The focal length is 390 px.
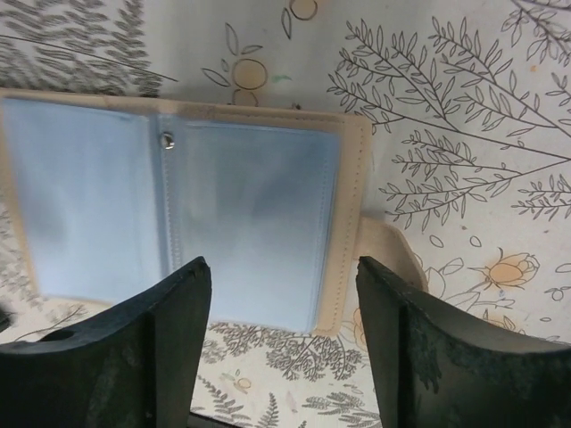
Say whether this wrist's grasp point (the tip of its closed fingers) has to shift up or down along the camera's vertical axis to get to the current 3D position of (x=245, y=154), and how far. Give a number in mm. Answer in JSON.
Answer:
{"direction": "up", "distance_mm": 43}

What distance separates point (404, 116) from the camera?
14.0cm

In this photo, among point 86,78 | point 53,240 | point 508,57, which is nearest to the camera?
point 508,57

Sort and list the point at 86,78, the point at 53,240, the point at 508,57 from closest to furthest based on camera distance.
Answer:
the point at 508,57 < the point at 86,78 < the point at 53,240

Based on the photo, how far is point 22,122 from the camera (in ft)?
0.521

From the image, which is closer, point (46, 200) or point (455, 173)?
point (455, 173)

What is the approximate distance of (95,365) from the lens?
61 mm

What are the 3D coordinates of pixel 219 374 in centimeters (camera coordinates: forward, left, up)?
(21.2, 3.6, -8.9)

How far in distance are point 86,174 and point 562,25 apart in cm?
18.0

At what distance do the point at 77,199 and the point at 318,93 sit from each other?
0.110 meters

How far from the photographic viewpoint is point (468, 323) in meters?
0.083

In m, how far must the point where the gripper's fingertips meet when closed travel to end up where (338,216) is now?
0.030

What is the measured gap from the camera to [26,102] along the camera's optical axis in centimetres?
15.6

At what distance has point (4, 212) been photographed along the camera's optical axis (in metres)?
0.182

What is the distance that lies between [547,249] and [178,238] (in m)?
0.153

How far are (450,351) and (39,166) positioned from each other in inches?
6.66

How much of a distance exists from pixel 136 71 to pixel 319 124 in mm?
72

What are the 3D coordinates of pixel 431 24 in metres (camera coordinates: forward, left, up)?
(0.127, -0.048, 0.062)

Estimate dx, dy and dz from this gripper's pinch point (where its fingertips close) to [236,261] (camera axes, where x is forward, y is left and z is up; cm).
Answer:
(1.8, 2.0, -0.1)

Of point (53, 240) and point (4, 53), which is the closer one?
point (4, 53)

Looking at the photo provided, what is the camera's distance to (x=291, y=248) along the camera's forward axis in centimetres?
16.1

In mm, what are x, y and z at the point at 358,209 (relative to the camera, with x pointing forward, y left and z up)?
(157, -29, 2)

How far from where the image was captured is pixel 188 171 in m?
0.153

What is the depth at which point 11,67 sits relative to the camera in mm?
151

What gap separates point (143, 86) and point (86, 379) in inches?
4.68

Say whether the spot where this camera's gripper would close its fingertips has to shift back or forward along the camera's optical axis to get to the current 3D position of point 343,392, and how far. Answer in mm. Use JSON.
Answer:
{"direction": "forward", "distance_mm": 57}

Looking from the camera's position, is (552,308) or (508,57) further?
(552,308)
